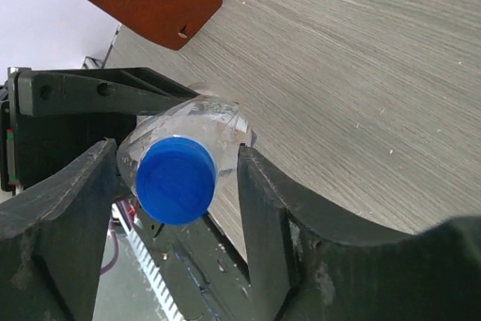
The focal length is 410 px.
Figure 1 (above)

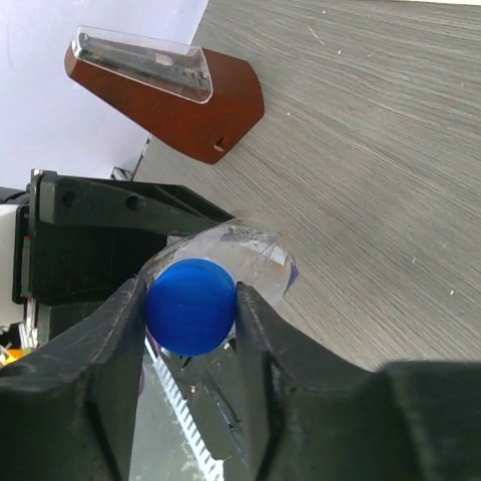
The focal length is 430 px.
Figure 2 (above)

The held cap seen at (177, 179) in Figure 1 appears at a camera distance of 15 cm.
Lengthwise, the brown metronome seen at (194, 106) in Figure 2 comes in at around 20 cm.
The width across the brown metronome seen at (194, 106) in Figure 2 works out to 10 cm.
